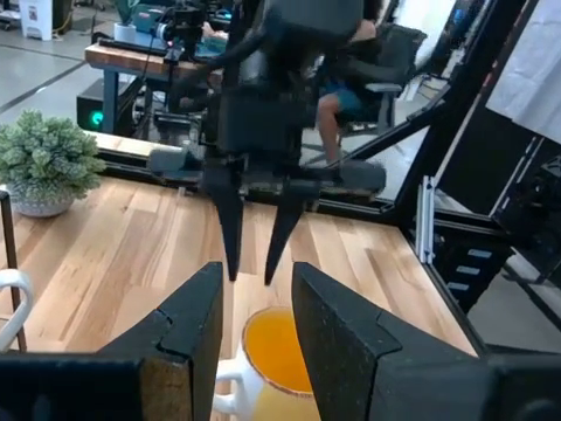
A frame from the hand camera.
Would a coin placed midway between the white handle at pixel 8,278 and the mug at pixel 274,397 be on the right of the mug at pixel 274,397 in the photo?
No.

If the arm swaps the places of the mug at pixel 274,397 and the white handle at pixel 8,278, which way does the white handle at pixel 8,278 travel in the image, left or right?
Right.

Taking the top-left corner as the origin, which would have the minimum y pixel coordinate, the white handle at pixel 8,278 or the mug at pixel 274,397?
The white handle.

